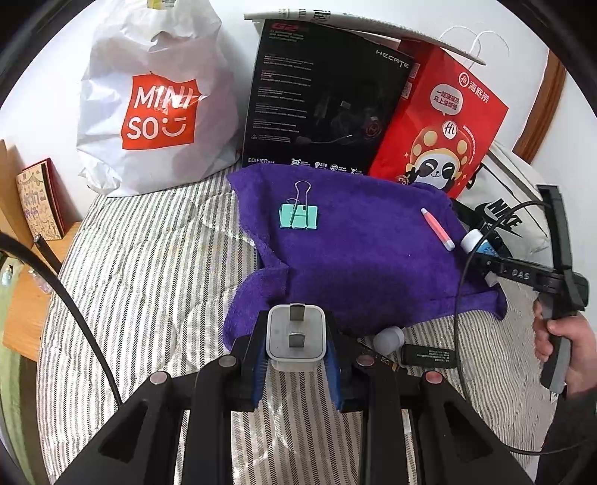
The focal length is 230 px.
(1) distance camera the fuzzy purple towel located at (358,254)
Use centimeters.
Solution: 25.5
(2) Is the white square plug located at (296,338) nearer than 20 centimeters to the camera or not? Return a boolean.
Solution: true
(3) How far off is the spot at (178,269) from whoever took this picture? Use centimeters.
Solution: 20.5
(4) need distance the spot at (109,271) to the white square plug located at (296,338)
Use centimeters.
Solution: 21.6
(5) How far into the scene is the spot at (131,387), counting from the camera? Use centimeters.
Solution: 12.8
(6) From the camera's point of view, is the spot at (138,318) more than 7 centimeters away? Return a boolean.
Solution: true
